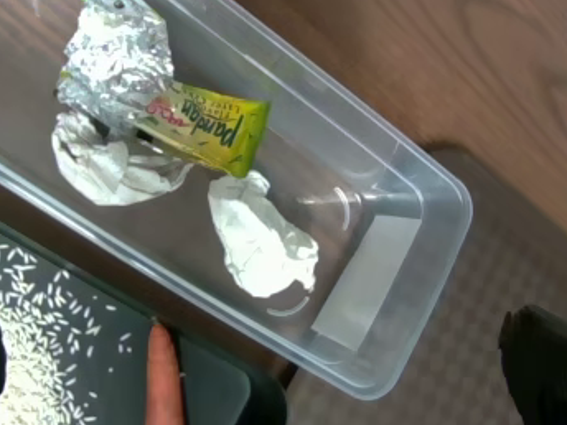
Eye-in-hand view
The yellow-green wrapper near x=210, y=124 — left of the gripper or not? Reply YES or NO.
YES
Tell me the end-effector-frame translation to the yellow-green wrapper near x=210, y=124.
2.3 centimetres left, 5.7 centimetres down, 22.5 centimetres forward
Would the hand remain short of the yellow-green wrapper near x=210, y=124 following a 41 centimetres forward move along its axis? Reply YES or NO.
NO
